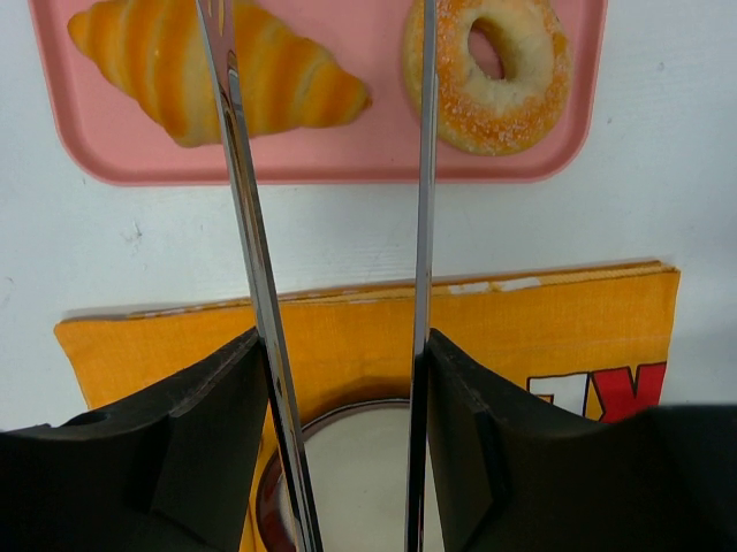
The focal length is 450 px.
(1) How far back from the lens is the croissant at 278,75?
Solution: It's roughly 21.9 cm from the lens.
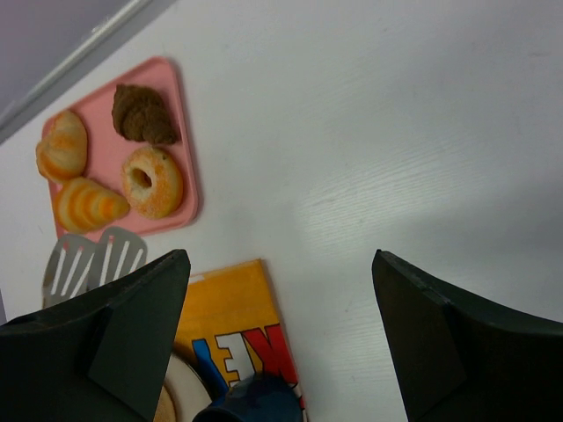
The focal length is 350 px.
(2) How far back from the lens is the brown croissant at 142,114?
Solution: It's roughly 41.1 cm from the lens.
